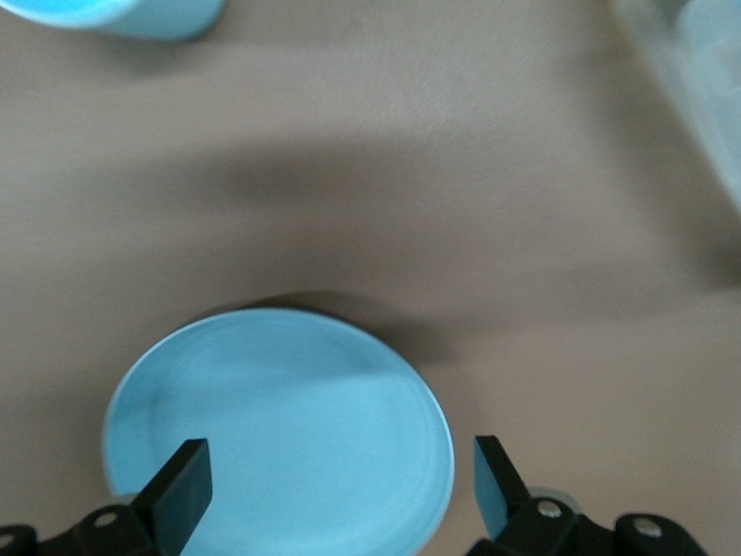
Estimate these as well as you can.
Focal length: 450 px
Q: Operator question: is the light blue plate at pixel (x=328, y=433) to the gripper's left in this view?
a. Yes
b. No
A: a.
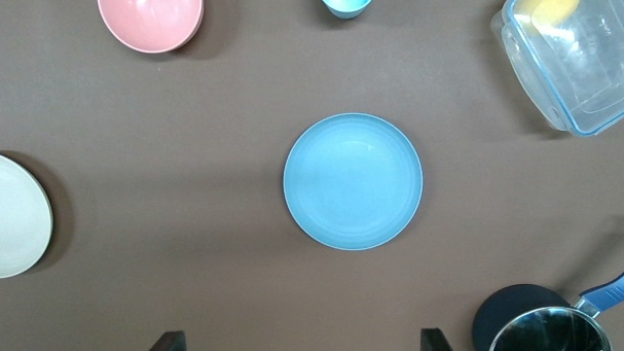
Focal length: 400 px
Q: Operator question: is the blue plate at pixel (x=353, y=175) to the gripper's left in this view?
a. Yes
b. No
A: b.
